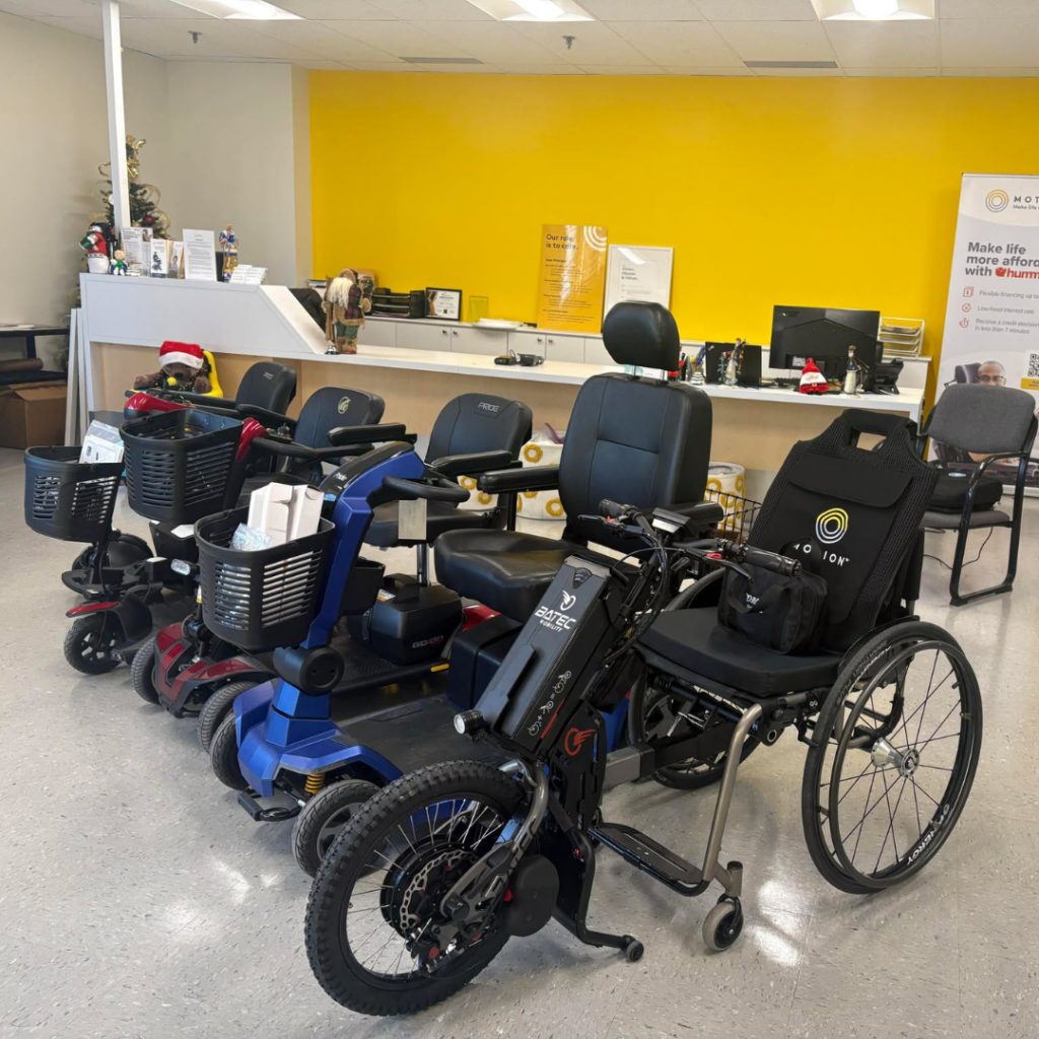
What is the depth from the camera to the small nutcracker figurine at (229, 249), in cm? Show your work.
Opposite edges: (225, 227), (230, 280)
Physical span across the view ≈ 30.0 cm
Span in the image = √((230 - 225)² + (280 - 227)²) = 53 px
Focal length ≈ 1020 px
Depth = focal length × physical span / span in the image = 1020 × 30.0 / 53 = 577.4 cm
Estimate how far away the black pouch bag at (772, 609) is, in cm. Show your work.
Opposite edges: (717, 607), (825, 607)
Physical span across the view ≈ 23.6 cm
Span in the image = 825 - 717 = 108 px
Depth = focal length × physical span / span in the image = 1020 × 23.6 / 108 = 222.9 cm
